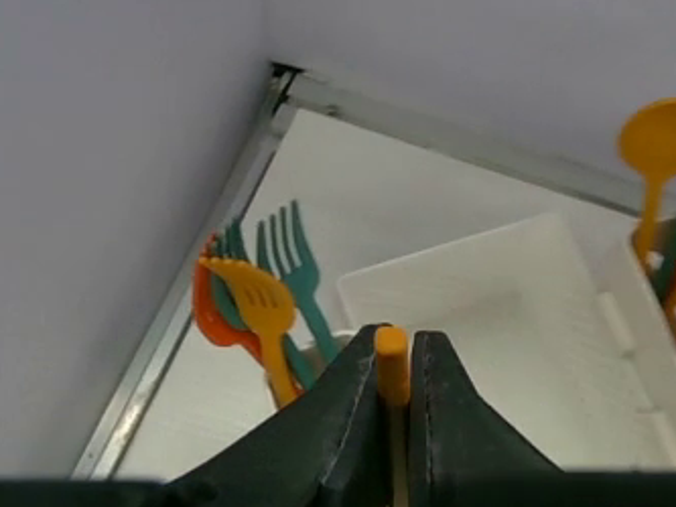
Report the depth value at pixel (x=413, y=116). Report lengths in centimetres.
54.5 centimeters
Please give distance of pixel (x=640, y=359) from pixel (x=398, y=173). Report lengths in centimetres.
22.5 centimeters
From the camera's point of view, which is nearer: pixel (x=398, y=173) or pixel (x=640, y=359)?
pixel (x=640, y=359)
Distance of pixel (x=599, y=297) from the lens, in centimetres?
35.7 centimeters
